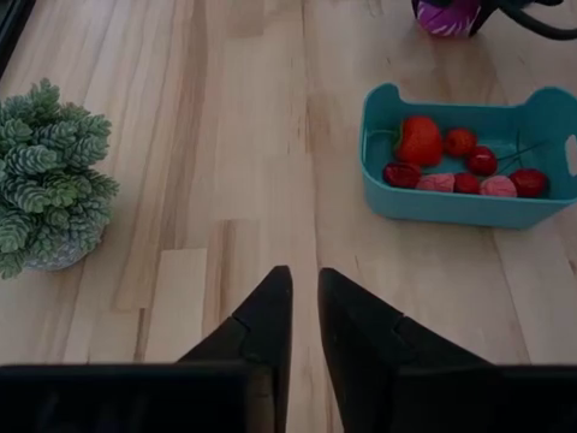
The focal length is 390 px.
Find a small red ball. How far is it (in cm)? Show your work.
Position in the image: (400, 172)
Endpoints: (382, 173), (420, 176)
Apparent span = sqrt((420 - 382)^2 + (176 - 173)^2) = 38 px
True span ≈ 2.9 cm
Distance from the camera = focal length * true span / apparent span = 390 * 2.9 / 38 = 29.8 cm
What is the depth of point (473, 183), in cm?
30.4
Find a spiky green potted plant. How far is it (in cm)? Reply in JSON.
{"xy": [7, 203], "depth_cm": 25.3}
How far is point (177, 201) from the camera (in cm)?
35.8
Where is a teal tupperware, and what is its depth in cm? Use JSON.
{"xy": [534, 125], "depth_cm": 30.5}
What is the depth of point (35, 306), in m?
0.327
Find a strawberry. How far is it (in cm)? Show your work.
Position in the image: (418, 150)
Endpoints: (418, 116), (418, 165)
Apparent span = 165 - 116 = 49 px
True span ≈ 4.1 cm
Distance from the camera = focal length * true span / apparent span = 390 * 4.1 / 49 = 32.6 cm
